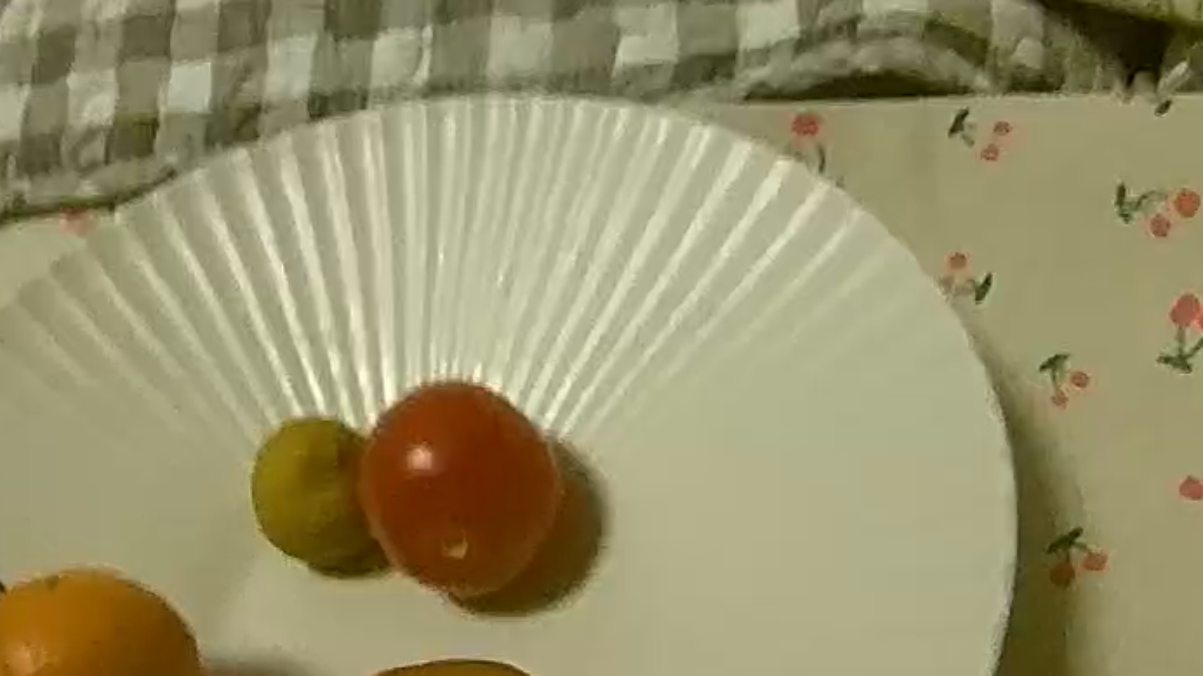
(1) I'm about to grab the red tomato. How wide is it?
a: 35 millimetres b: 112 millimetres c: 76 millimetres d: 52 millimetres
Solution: a
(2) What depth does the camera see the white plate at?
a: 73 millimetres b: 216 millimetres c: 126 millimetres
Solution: b
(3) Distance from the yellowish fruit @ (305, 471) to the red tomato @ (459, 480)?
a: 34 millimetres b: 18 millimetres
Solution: a
